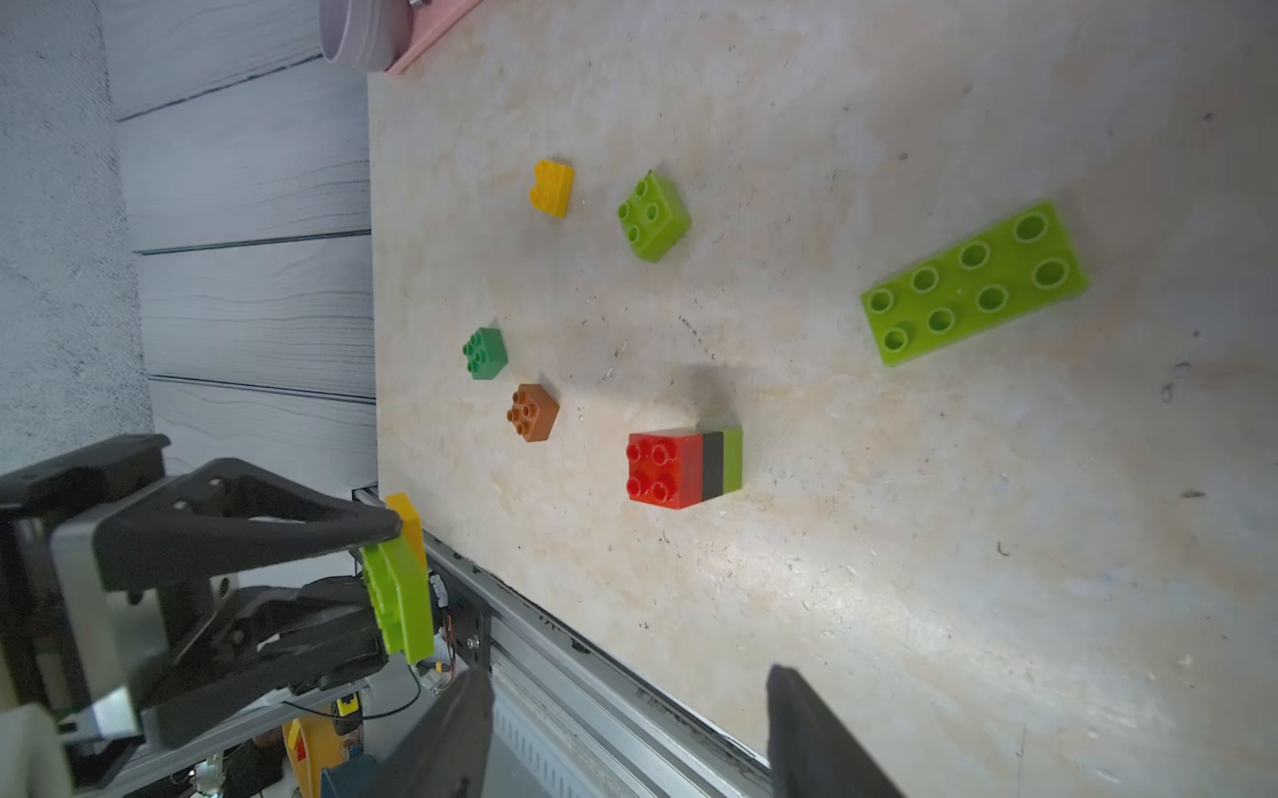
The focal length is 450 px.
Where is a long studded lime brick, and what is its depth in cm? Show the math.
Pixel: (1014, 270)
Opposite edges: (954, 247), (989, 328)
Apparent size = sqrt((989 - 954)^2 + (328 - 247)^2) = 88 px
True size: about 3.1 cm
Distance from the camera = focal length * true size / apparent size = 450 * 3.1 / 88 = 15.9 cm
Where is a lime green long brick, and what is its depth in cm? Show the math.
Pixel: (397, 580)
Opposite edges: (374, 609), (429, 592)
Apparent size = sqrt((429 - 374)^2 + (609 - 592)^2) = 58 px
True size: about 2.0 cm
Distance from the camera = focal length * true size / apparent size = 450 * 2.0 / 58 = 15.5 cm
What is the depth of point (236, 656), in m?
0.163
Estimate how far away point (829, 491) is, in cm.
21.4
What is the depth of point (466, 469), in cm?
45.6
